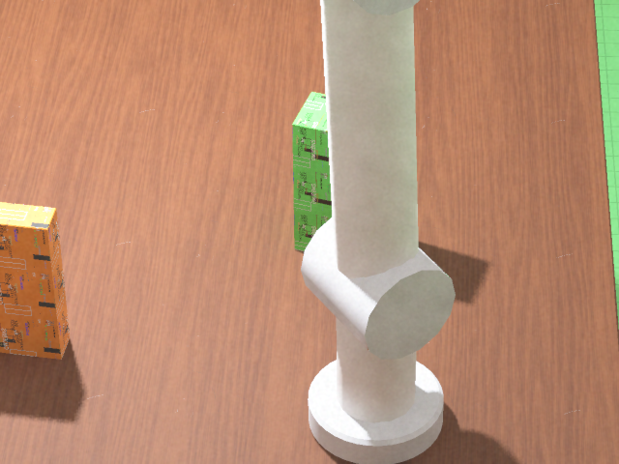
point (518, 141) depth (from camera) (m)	2.63
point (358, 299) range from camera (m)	2.11
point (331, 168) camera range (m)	2.06
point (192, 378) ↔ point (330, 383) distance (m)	0.15
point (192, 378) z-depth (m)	2.33
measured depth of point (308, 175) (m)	2.41
